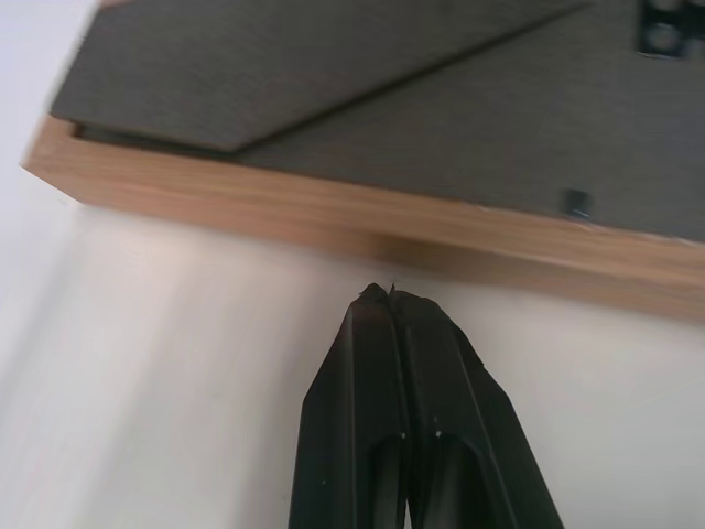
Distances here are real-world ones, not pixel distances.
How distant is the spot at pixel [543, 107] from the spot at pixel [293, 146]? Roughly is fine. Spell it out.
five centimetres
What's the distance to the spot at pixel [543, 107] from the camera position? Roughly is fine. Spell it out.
nine centimetres
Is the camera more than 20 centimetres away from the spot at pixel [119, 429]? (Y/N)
N
